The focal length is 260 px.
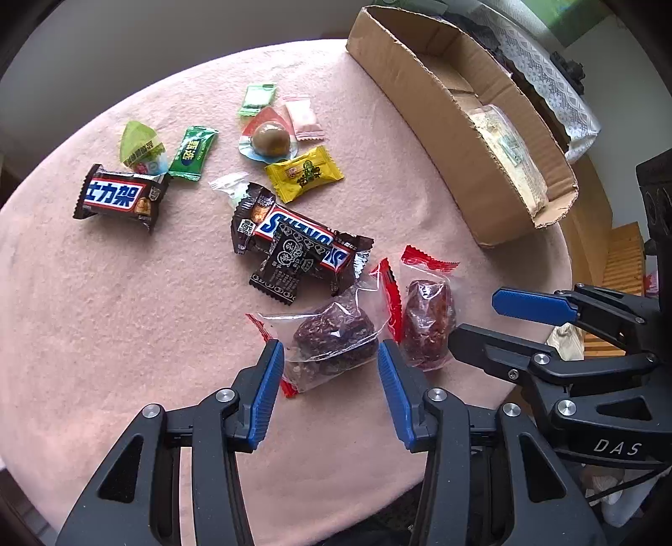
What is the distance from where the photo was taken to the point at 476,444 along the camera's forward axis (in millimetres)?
60

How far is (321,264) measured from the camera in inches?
5.50

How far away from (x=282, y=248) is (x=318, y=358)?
0.057 meters

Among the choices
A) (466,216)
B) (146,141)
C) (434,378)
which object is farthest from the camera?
(466,216)

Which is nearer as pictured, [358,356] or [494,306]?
[358,356]

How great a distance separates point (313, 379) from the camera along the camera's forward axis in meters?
0.132

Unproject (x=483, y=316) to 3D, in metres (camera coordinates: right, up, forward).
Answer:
(0.124, -0.031, 0.183)

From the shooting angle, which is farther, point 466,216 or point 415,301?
point 466,216

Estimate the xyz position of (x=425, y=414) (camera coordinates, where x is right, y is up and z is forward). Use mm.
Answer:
(30, -43, 71)

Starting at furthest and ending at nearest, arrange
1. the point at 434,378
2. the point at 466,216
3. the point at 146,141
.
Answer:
the point at 466,216 → the point at 434,378 → the point at 146,141

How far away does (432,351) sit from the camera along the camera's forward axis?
0.445ft

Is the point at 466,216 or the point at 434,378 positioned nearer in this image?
the point at 434,378

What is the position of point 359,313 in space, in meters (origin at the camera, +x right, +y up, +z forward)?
(0.014, -0.017, 0.128)

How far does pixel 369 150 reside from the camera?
0.181 m

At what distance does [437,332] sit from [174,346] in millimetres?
153

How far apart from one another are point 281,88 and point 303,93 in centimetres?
2.0

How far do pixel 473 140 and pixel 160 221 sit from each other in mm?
214

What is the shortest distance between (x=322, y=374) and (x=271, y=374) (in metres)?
0.042

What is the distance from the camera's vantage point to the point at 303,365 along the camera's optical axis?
0.417 feet

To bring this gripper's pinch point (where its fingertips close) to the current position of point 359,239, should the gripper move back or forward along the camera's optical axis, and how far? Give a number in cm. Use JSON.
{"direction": "forward", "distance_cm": 2.2}

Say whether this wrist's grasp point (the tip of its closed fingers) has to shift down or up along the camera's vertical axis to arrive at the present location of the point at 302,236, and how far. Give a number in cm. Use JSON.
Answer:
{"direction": "up", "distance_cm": 5.5}

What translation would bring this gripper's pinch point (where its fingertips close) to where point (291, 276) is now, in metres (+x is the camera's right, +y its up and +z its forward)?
(-0.021, 0.036, 0.005)

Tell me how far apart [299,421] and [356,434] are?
39 mm

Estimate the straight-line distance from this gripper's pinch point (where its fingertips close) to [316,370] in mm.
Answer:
14

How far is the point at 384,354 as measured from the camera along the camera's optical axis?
0.105 m

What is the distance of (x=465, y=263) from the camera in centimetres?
18.6

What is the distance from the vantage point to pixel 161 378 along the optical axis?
124 mm
